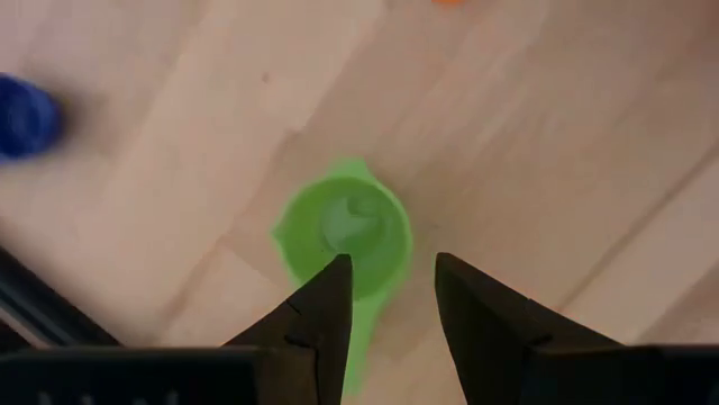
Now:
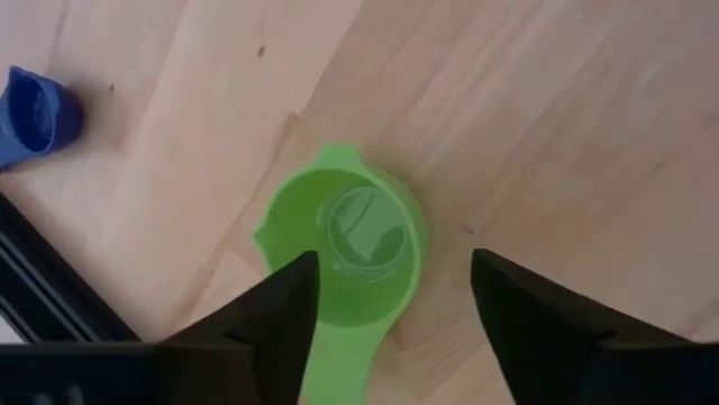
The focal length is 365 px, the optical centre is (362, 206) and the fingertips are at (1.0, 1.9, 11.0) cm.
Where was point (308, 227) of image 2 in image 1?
[310, 226]
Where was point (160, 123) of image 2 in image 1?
[156, 133]
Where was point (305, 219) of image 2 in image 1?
[309, 220]
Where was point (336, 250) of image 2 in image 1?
[332, 244]
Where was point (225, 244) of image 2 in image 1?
[218, 246]
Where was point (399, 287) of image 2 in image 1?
[382, 273]
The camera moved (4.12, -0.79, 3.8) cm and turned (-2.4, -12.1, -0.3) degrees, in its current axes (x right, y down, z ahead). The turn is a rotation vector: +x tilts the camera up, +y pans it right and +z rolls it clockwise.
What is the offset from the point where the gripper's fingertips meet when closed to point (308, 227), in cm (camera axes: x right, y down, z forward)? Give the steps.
Same point in image 1: (310, 226)
Lens distortion: small
Without the rotation = (310, 226) rotated by (2.4, 12.1, 0.3) degrees = (387, 210)
Parallax in x = 387 - 308 = 79 px
Pixels from centre = 387 - 362 = 25 px
Depth = (focal length * move right - pixels from centre * move ahead) / parallax = (365 * 4.12 - 25 * 3.8) / 79 = (1503.8 - 95) / 79 = 1408.8 / 79 = 17.8 cm
Right of the camera = (x - centre x) * depth / focal length = (308 - 362) * 17.8 / 365 = -2.6 cm
Down from the camera = (y - centre y) * depth / focal length = (227 - 206) * 17.8 / 365 = 1.0 cm
From the fingertips = (right, down, depth) - fingertips = (-2.6, 1.0, 17.8) - (1.0, 1.9, 11.0) = (-3.6, -0.9, 6.8) cm
Would the fingertips close on that exact spot? no
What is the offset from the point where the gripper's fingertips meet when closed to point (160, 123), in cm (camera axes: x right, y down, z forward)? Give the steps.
Same point in image 1: (156, 133)
Lens distortion: small
Without the rotation = (156, 133) rotated by (2.4, 12.1, 0.3) degrees = (247, 123)
Parallax in x = 247 - 160 = 87 px
Pixels from centre = 247 - 362 = -115 px
Depth = (focal length * move right - pixels from centre * move ahead) / parallax = (365 * 4.12 - (-115) * 3.8) / 87 = (1503.8 - (-437)) / 87 = 1940.8 / 87 = 22.3 cm
Right of the camera ≈ -12.5 cm
Down from the camera ≈ -5.2 cm
From the fingertips = (right, down, depth) - fingertips = (-12.5, -5.2, 22.3) - (1.0, 1.9, 11.0) = (-13.5, -7.1, 11.3) cm
Would the fingertips close on that exact spot? no
